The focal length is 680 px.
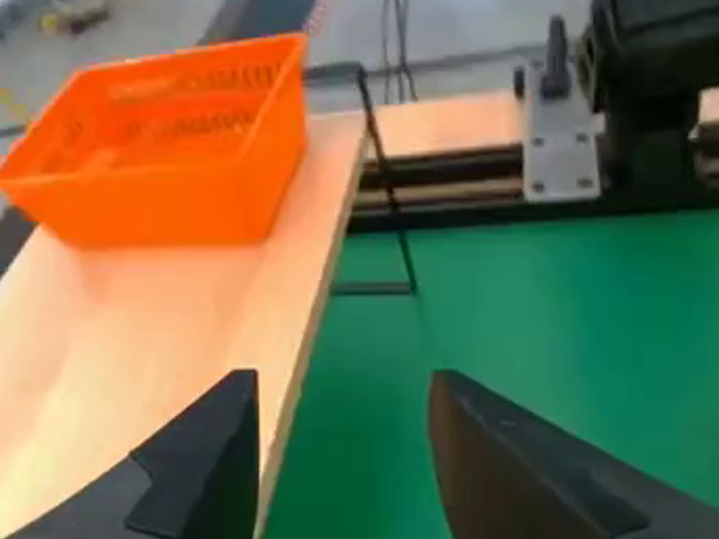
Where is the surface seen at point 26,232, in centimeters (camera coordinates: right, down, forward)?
(-114.7, -12.7, 221.1)

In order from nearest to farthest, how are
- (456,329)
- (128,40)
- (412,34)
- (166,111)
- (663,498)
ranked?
1. (663,498)
2. (166,111)
3. (456,329)
4. (412,34)
5. (128,40)

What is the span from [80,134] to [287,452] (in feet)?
0.750

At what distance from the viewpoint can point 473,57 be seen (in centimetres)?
235.4

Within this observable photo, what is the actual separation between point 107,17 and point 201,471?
151.73 inches

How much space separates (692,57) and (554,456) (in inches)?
15.14

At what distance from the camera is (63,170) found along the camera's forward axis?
0.362 metres

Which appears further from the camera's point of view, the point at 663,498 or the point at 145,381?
the point at 145,381

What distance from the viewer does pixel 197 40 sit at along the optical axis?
2.948 metres

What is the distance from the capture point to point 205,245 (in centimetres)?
33.6

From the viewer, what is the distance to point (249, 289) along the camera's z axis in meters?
0.306

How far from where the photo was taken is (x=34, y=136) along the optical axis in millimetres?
346

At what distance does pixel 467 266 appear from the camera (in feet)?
1.618

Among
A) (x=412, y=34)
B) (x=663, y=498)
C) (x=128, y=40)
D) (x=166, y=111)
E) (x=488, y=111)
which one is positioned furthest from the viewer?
(x=128, y=40)

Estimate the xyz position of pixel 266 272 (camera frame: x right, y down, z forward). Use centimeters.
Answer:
(-4.4, 0.2, 31.2)

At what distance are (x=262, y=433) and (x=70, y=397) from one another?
97mm

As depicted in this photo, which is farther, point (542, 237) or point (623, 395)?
point (542, 237)

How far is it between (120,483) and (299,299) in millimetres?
229

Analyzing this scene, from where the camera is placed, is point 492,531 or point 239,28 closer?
point 492,531

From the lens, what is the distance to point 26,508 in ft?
0.807

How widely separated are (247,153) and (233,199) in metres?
0.022

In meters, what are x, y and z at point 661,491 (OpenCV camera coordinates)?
(0.029, 0.021, 0.068)

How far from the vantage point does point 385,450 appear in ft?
1.332
